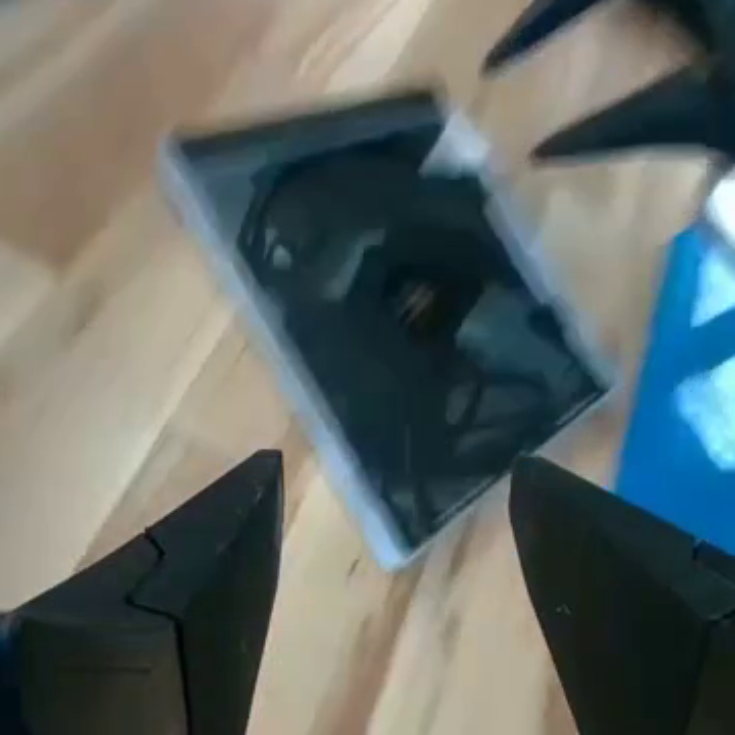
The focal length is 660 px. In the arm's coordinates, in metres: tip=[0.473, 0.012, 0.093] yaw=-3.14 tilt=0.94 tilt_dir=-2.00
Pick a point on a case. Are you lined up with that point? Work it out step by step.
Case: at (388, 337)
Going straight down, the gripper lands at: (234, 574)
Error right in the image ≈ 0.045 m
Error up in the image ≈ 0.082 m
Image right, in the arm's axes = (cos(yaw), sin(yaw)) = (cos(-3.14), sin(-3.14)) = (-1.000, -0.002)
Image up, in the arm's axes = (-sin(yaw), cos(yaw)) = (0.002, -1.000)
Move = error right × image right + error up × image up = 0.045 × (-1.000, -0.002) + 0.082 × (0.002, -1.000) = (-0.045, -0.082) m
New position = tip + move = (0.473, 0.012) + (-0.045, -0.082) = (0.428, -0.070) m
Distance to move = √((-0.045)² + (-0.082)²) = 0.094 m
Lined up (within 0.02 m)? 0.094 ≥ 0.02, so no
